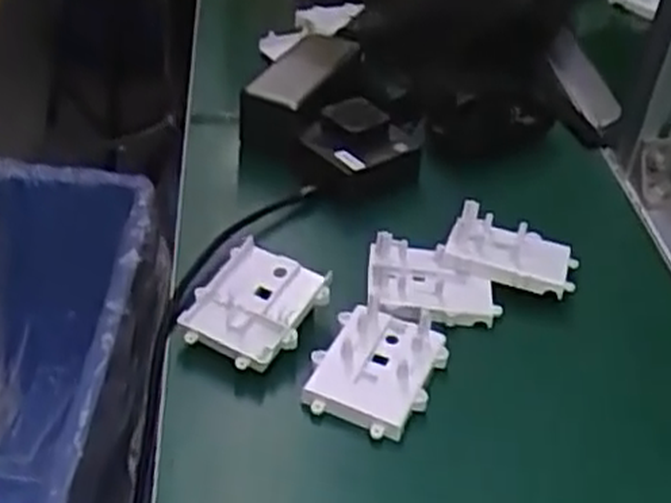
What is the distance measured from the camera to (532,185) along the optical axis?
69.6cm

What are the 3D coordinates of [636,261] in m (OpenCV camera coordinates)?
(0.203, 0.007, 0.607)

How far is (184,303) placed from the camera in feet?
1.75

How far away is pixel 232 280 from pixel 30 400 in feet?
1.85

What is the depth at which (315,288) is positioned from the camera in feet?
1.77

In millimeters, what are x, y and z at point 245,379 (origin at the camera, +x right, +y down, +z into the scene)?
(-52, 74, 515)

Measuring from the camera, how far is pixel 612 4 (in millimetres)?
953

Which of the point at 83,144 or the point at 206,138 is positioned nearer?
the point at 206,138

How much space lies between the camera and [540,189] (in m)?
0.69

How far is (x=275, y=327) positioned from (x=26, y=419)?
0.60 meters

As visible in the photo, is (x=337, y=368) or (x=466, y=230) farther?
(x=466, y=230)

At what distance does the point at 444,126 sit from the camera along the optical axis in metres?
0.73

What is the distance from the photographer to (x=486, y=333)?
1.834 feet

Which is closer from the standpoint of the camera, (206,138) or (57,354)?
(206,138)

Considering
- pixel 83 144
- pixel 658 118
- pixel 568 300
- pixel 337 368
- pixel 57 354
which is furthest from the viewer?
pixel 83 144

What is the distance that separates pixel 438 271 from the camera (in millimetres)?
584

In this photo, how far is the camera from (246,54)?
0.82 m

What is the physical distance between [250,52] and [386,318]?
36.7 centimetres

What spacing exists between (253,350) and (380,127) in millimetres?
238

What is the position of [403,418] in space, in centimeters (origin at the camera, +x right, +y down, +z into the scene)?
(3.8, 9.2, 49.2)

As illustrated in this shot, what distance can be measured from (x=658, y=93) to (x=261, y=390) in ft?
1.18

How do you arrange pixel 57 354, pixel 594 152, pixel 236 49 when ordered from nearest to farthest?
pixel 594 152 → pixel 236 49 → pixel 57 354

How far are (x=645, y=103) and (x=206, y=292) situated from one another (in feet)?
1.19
